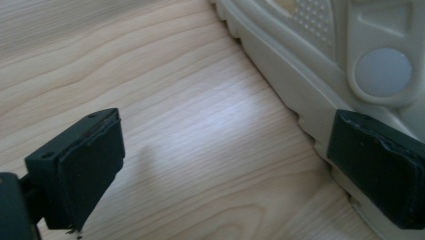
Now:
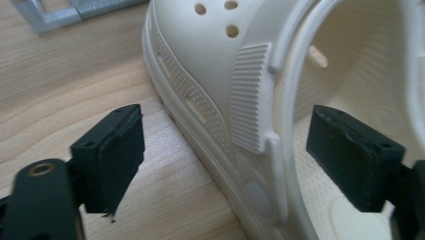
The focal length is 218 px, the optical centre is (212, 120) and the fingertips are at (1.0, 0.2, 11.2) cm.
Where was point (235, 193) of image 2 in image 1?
[329, 101]
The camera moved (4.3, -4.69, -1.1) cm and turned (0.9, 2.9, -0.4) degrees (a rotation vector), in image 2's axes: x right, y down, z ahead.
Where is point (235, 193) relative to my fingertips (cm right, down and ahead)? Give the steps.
Same point in image 1: (329, 101)
Lens distortion: small
With the camera's turn undone = (329, 101) rotated by (-0.9, -2.9, 0.4) degrees = (315, 106)
Disparity in y = 106 − 193 = -87 px
Pixels from centre = 106 − 120 = -14 px
Depth = (focal length × move down − pixels from centre × move ahead) / disparity = (218 × (-4.69) − (-14) × (-1.1)) / (-87) = (-1022.42 − 15.4) / (-87) = -1037.82 / (-87) = 11.9 cm
Right of the camera = (x − centre x) × depth / focal length = (235 − 212) × 11.9 / 218 = 1.3 cm
Down from the camera = (y − centre y) × depth / focal length = (193 − 120) × 11.9 / 218 = 4.0 cm
Offset = (right, down, depth) − fingertips = (1.3, 4.0, 11.9) − (1.0, 0.2, 11.2) = (0.3, 3.8, 0.7) cm
Is that point where the fingertips would close? no
